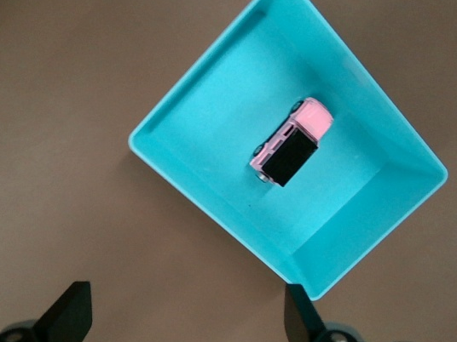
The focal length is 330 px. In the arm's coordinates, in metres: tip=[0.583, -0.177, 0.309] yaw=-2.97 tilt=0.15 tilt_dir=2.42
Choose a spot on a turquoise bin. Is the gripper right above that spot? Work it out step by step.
Turquoise bin: at (373, 171)
Spot straight below the gripper: (183, 164)
Offset right in the picture: about 0.292 m
Offset up in the picture: about -0.025 m
Picture right, in the arm's axes = (cos(yaw), sin(yaw)) = (cos(-2.97), sin(-2.97)) = (-0.985, -0.171)
Picture up, in the arm's axes = (-sin(yaw), cos(yaw)) = (0.171, -0.985)
Move = offset right * picture right + offset up * picture up = 0.292 * (-0.985, -0.171) + (-0.025) * (0.171, -0.985) = (-0.292, -0.025) m
Goal = tip + move = (0.583, -0.177) + (-0.292, -0.025) = (0.291, -0.202) m
Distance to move = sqrt((-0.292)^2 + (-0.025)^2) = 0.293 m
Lined up (within 0.02 m)? 0.293 >= 0.02, so no
